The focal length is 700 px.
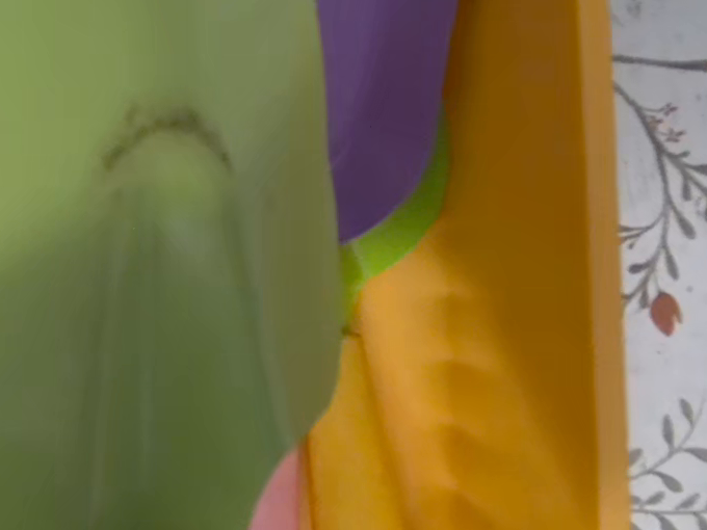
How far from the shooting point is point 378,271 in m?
0.186

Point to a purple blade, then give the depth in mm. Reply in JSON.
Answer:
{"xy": [397, 12], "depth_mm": 162}

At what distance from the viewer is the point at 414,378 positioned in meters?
0.191

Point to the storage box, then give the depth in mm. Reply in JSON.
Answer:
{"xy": [563, 195], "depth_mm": 141}

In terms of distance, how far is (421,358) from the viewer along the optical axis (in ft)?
0.627

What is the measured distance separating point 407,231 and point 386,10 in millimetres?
50

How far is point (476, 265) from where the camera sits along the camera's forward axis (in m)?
0.173

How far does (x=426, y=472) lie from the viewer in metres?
0.192

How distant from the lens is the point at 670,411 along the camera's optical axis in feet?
0.703

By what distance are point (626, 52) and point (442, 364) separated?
9.4 cm

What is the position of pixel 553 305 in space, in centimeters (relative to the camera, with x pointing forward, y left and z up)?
(14.5, -3.6, -0.7)

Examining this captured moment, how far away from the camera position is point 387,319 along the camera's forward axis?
0.625 feet

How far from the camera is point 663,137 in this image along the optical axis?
21.3cm

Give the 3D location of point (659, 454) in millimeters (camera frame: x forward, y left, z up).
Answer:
(214, -79, -48)

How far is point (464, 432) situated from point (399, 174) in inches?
2.44

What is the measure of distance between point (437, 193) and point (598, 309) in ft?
0.193
